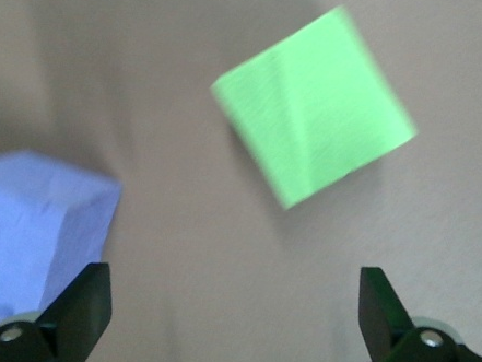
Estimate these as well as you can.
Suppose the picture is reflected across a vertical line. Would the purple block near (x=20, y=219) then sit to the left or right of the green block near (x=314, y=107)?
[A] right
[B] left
[A] right

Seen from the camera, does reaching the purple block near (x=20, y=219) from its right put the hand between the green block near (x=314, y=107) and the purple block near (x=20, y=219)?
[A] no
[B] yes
[B] yes

